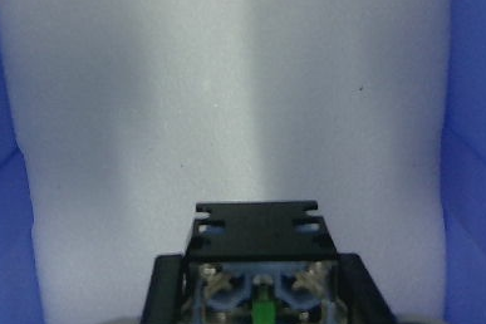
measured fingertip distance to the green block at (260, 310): 2.5 centimetres
